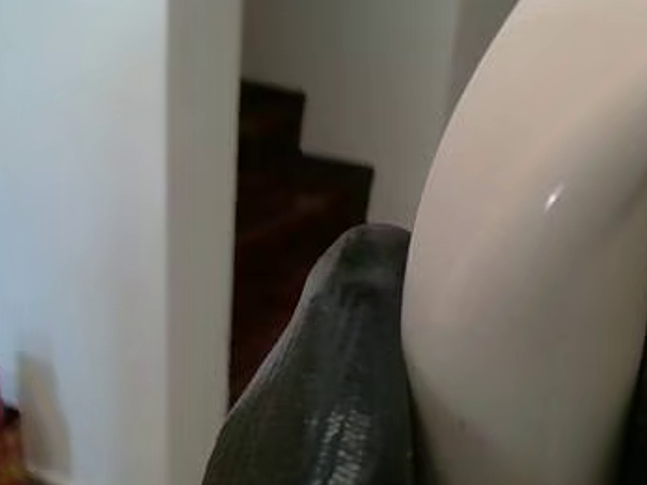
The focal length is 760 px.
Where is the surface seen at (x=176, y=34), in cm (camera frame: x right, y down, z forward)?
(-16.8, -24.0, 89.4)

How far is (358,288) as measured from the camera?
0.070 metres

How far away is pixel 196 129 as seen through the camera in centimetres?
96.2

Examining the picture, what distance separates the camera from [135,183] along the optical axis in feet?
3.123

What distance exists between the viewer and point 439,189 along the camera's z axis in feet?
0.206

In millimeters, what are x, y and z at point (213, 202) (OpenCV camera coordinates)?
(-144, -53, 1026)

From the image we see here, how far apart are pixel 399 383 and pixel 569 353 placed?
0.014 metres

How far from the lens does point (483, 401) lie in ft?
0.195

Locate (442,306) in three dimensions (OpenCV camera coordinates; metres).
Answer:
(0.010, 0.005, 0.060)

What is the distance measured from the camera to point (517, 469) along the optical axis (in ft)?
0.201

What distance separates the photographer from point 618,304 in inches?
2.21

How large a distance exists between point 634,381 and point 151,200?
0.919 metres

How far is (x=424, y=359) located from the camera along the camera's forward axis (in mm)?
62

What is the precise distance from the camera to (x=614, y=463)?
63 millimetres
